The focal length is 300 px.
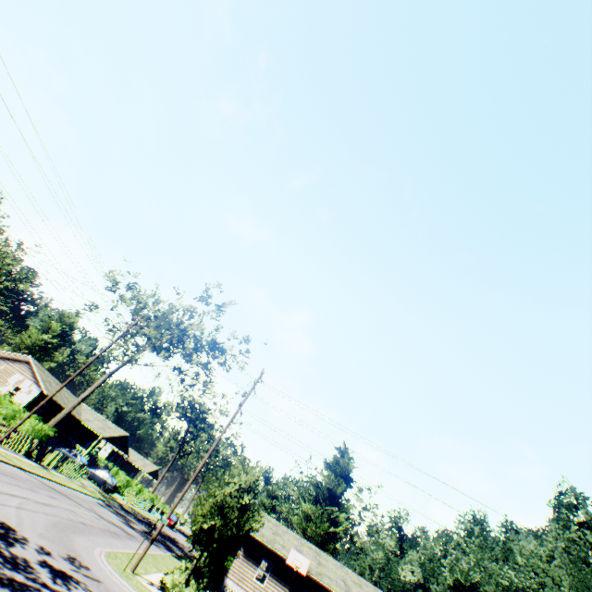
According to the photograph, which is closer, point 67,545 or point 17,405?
point 67,545

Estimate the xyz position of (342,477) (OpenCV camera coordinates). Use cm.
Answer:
(662, 2577, 4197)

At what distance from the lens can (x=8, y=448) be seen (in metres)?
21.5

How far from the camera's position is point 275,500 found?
63.1 m

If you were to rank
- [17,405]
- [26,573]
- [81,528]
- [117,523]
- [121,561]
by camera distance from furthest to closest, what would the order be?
1. [17,405]
2. [117,523]
3. [81,528]
4. [121,561]
5. [26,573]

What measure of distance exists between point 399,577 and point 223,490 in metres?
62.7

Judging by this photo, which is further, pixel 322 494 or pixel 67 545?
pixel 322 494

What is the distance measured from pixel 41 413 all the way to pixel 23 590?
41.0 metres

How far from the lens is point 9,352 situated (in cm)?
3900

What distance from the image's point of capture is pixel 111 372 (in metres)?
30.8

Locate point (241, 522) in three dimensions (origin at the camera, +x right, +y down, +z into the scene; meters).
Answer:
(-2.94, 12.28, 16.08)

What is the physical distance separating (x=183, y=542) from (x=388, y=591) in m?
45.9

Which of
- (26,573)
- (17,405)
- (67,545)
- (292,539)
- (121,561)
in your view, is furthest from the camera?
(292,539)

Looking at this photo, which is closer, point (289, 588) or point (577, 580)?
point (577, 580)

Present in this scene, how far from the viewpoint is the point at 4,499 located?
12.1 m

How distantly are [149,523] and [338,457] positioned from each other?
83.8ft

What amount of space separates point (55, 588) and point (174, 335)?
83.4 ft

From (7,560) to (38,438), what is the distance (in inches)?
802

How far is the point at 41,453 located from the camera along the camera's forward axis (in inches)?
960

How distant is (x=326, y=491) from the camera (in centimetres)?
3981

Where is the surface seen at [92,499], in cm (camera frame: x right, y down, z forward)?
(-1754, 1754, 2545)

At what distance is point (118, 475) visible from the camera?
5188 cm

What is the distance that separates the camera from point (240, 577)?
24.6 m
